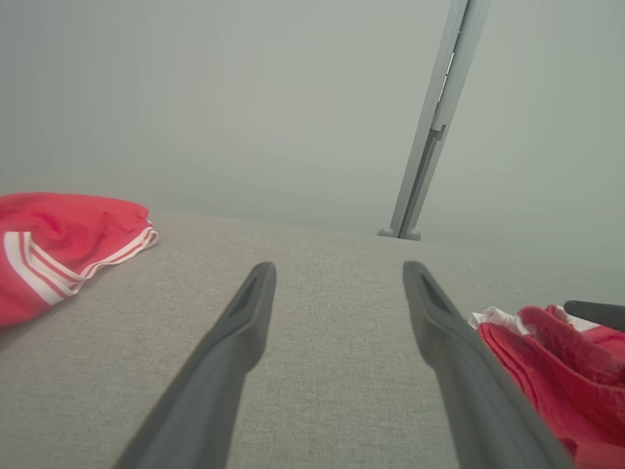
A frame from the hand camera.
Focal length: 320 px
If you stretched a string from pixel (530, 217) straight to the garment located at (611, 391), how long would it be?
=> They're about 708 mm apart.
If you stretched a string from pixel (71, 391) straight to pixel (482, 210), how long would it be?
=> They're about 842 mm apart.
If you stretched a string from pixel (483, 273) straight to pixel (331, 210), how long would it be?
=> They're about 441 mm apart.
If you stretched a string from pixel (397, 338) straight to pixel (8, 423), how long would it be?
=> They're about 272 mm apart.
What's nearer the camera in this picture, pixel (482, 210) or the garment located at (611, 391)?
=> The garment located at (611, 391) sits closer.
